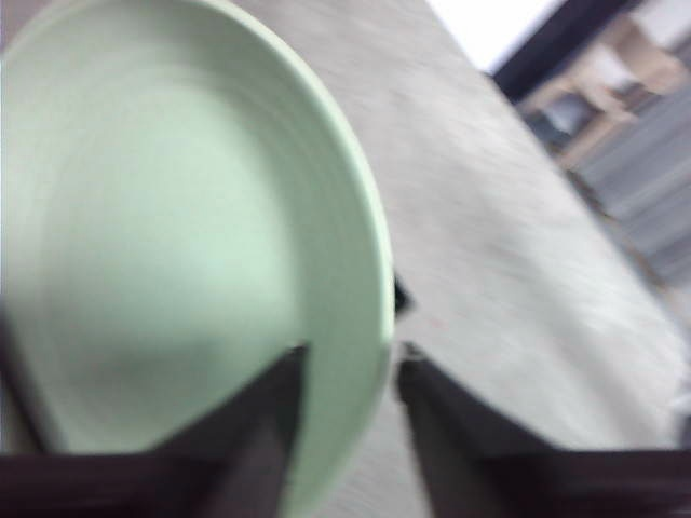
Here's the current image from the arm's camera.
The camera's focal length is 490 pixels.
- TCP lateral offset to the green plate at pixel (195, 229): 2.2 inches to the left
- forward reach from the fingertips to the green plate: 2.0 inches
- the green plate offset above or below gripper aim (wrist camera): 0.8 inches up
